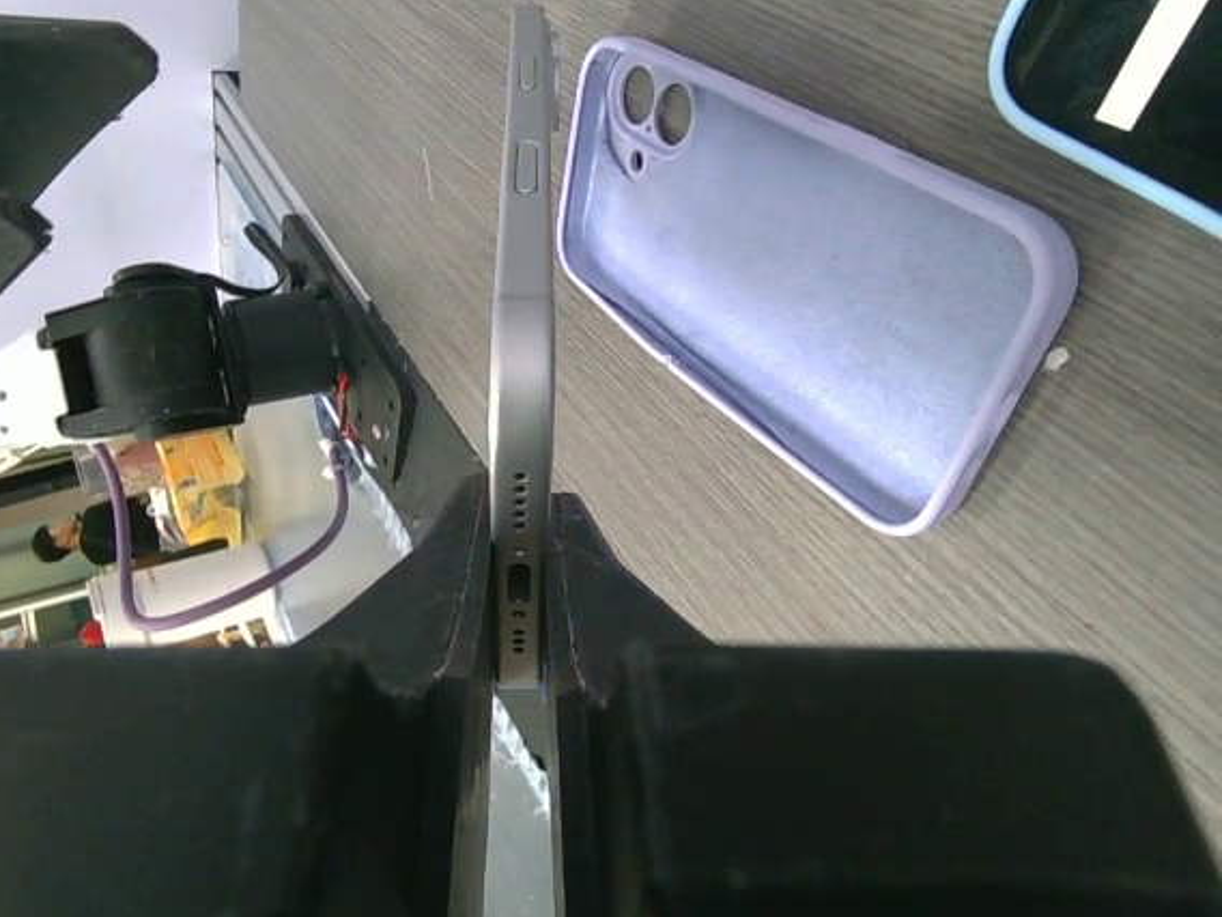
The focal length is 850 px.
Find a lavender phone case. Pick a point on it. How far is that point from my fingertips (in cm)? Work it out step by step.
Where the fingertips would meet: at (520, 508), depth ≈ 14.9 cm
Lavender phone case: at (861, 300), depth ≈ 19.3 cm
Forward = object depth - fingertip depth = 19.3 - 14.9 = 4.4 cm
Right of the fingertips ≈ 7.8 cm
Down from the fingertips ≈ -4.2 cm
Total distance = sqrt(forward^2 + right^2 + down^2) = sqrt(4.4^2 + 7.8^2 + (-4.2)^2) = 9.9 cm
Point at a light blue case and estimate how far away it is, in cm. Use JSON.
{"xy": [1152, 190], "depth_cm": 13.0}
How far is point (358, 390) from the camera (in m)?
0.490
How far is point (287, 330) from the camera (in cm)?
47.3
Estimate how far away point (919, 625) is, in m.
0.197
